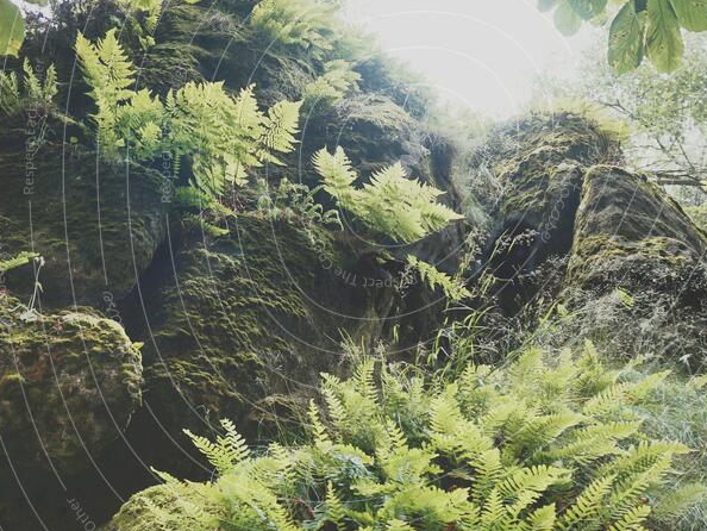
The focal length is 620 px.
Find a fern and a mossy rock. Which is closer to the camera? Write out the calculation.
Fern: at (451, 505), depth ~ 102.3 cm
Mossy rock: at (252, 323), depth ~ 170.2 cm
Compare the depths: 102.3 < 170.2
Closer to the camera: fern
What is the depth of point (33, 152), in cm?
182.1
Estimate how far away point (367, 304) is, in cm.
204.9
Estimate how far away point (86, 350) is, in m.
1.398
